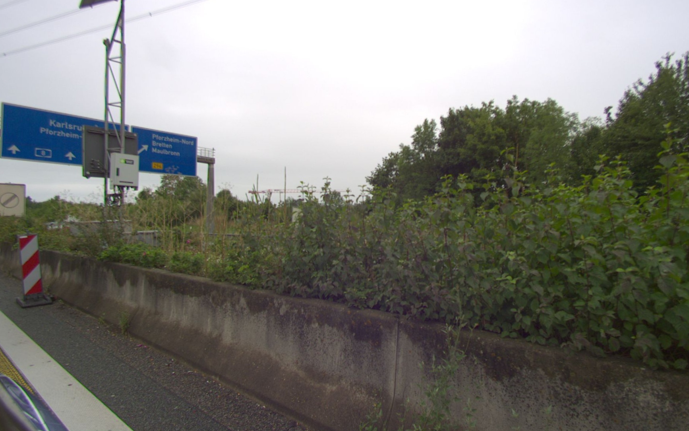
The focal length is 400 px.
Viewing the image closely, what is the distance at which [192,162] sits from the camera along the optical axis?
42.6 metres

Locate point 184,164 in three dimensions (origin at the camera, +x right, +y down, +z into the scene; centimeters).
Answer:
(-1688, -523, 4193)

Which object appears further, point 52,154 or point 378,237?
point 52,154

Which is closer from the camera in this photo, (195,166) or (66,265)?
(66,265)

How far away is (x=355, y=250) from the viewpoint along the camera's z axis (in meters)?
3.32

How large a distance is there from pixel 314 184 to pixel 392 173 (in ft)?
130

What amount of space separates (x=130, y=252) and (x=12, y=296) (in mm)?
2851

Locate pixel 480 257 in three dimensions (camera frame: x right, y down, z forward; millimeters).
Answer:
(1082, 327, 3152)

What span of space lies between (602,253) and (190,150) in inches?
1760

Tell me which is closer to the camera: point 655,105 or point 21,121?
point 655,105

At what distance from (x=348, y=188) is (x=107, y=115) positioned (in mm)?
7903

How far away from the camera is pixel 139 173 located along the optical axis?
888 centimetres

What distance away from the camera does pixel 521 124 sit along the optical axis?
104ft

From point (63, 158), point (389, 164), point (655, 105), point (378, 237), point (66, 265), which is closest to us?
point (378, 237)

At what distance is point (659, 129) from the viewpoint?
21.2 meters

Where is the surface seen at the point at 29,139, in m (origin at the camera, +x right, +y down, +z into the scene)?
(-25.46, -6.01, 32.26)

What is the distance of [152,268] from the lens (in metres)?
5.48

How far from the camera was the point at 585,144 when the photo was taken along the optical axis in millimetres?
26653

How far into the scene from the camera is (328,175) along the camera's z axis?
12.3ft

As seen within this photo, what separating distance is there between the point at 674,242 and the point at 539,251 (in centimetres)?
64

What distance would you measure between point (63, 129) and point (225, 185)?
116ft

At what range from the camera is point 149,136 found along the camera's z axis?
128 feet

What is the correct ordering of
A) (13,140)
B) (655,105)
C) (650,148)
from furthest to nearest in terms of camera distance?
1. (13,140)
2. (650,148)
3. (655,105)
